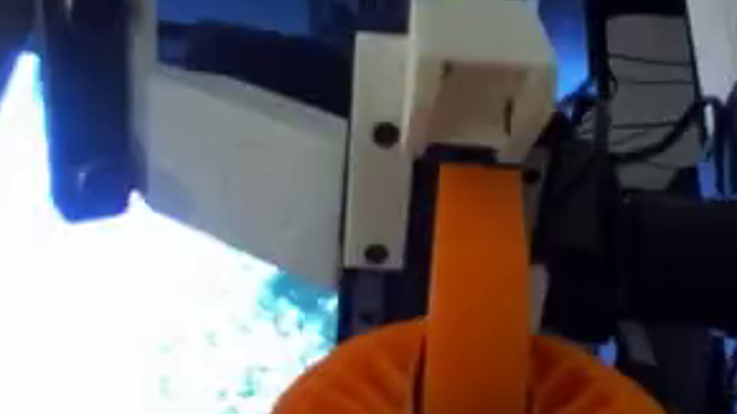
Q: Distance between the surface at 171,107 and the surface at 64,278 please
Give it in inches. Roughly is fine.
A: about 102 in
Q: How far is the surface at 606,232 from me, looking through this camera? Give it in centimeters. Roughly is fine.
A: about 38 cm
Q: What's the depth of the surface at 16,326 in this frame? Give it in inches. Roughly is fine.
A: about 105 in
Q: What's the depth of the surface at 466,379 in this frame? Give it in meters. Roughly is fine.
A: about 0.14 m
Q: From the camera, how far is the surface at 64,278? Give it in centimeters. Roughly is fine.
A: about 278 cm
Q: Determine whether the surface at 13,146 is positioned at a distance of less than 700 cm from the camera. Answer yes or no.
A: yes
